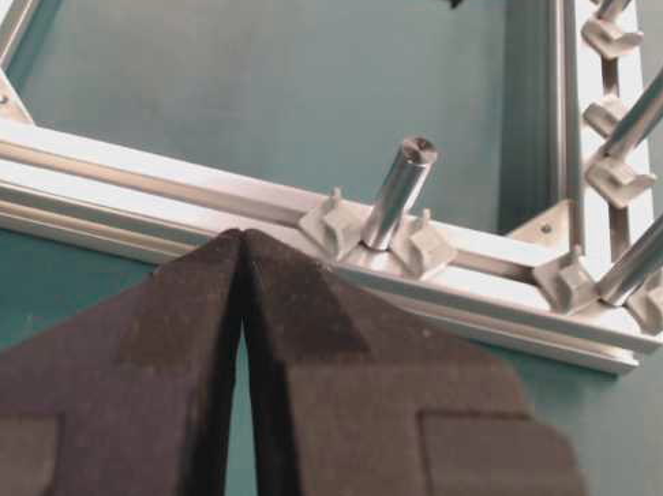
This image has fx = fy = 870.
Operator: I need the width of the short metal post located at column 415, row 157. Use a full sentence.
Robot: The true width of the short metal post located at column 415, row 157 is 0.012 m.
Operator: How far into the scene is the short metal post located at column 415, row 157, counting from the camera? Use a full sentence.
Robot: Seen from the camera, the short metal post located at column 415, row 157 lies at a depth of 0.277 m.
